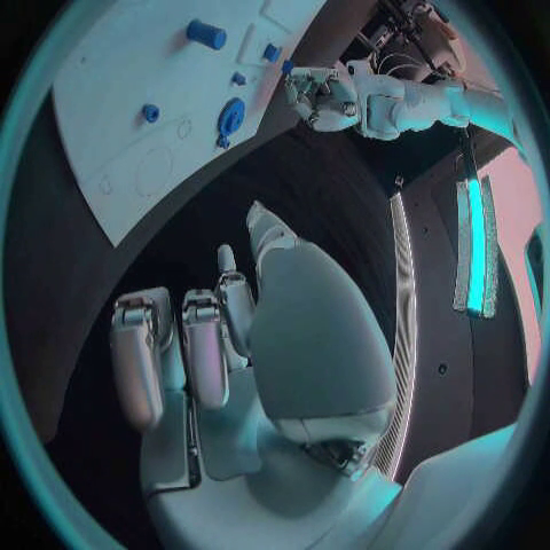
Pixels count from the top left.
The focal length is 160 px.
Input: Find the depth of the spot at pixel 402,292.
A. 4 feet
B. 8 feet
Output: A.
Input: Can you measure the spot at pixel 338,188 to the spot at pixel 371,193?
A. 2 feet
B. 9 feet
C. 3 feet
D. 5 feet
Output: C.
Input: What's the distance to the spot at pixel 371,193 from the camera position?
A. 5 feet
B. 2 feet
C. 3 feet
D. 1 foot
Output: A.
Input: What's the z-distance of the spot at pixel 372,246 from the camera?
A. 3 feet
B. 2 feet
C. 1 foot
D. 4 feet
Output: D.
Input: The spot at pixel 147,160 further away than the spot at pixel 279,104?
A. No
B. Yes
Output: A.
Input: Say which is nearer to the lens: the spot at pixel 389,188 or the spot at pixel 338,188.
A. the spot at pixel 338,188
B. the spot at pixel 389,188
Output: A.
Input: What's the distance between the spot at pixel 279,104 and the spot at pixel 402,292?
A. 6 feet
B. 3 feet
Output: A.
